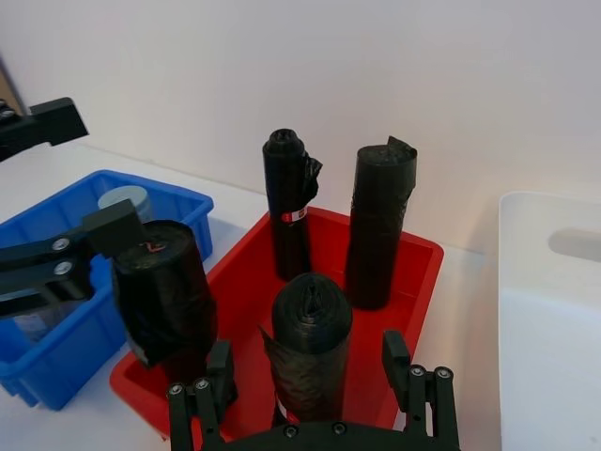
The width across the black roll seen at (385, 174) works out to 4.4 centimeters.
At full length, the black roll seen at (385, 174) measures close to 16.3 centimeters.
In this image, the depth of the blue box is roughly 27.1 centimeters.
